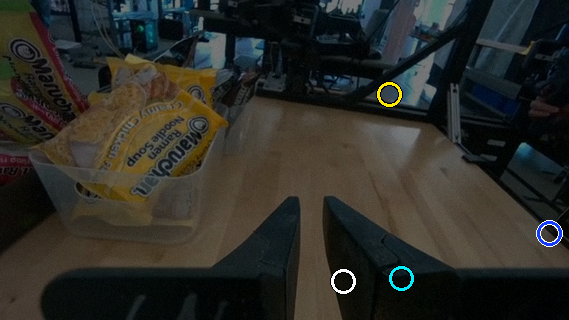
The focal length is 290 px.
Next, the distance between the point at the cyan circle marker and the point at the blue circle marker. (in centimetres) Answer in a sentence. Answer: The point at the cyan circle marker and the point at the blue circle marker sit about 44.8 centimeters from each other.
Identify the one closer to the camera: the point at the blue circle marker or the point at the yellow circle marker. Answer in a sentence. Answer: Between the point at the blue circle marker and the point at the yellow circle marker, the one that comes first in depth is the point at the blue circle marker.
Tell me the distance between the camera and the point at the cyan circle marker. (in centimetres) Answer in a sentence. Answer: The depth of the point at the cyan circle marker is 5.1 centimeters.
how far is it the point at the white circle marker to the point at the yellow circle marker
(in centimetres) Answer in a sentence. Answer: The actual distance between the point at the white circle marker and the point at the yellow circle marker is close to 82.7 centimeters.
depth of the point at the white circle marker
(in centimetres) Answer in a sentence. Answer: The depth at the point at the white circle marker is 8.1 centimeters.
